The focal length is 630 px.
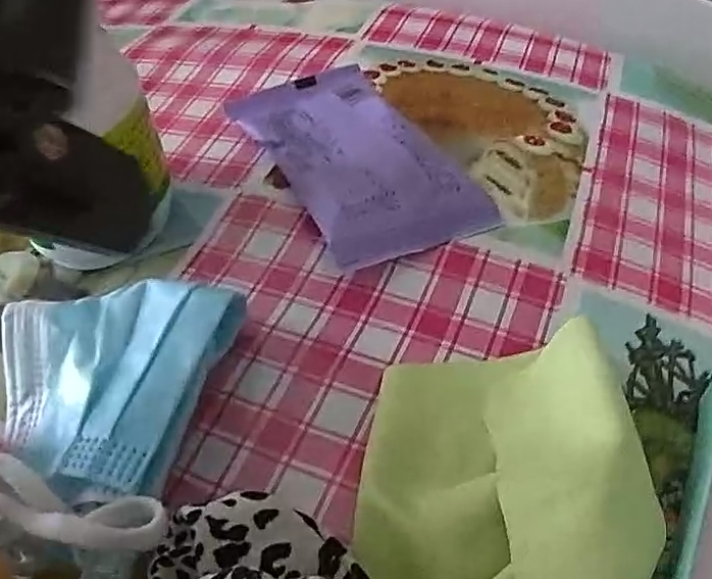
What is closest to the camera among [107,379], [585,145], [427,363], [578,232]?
[107,379]

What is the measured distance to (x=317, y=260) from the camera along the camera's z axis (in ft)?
0.693

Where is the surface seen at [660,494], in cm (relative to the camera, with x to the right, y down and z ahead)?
(8.5, 5.0, 15.0)

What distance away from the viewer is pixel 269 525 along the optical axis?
4.89 inches

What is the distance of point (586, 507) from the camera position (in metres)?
0.123

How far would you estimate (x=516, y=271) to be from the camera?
20.3 centimetres

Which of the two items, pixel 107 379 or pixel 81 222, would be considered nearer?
pixel 81 222

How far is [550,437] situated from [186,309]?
10.1cm

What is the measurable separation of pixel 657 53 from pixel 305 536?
1.140ft

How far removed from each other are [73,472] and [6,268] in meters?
0.126

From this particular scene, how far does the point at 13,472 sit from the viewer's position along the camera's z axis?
0.130m

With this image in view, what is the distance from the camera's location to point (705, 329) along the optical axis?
0.609ft

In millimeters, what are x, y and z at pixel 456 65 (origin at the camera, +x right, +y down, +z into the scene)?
(50, -109, 287)

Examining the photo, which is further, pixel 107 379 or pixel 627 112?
pixel 627 112

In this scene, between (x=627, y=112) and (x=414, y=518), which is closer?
(x=414, y=518)

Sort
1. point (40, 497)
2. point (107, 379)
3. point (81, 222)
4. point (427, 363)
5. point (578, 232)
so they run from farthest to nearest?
point (578, 232)
point (427, 363)
point (107, 379)
point (40, 497)
point (81, 222)

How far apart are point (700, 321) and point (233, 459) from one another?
156 millimetres

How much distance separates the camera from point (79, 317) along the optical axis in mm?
177

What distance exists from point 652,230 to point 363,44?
16.8 centimetres

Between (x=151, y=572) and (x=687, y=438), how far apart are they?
148 millimetres

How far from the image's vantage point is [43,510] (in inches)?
4.88

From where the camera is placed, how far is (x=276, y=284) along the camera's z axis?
205mm

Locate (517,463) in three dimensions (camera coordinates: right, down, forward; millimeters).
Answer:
(40, 40, 144)
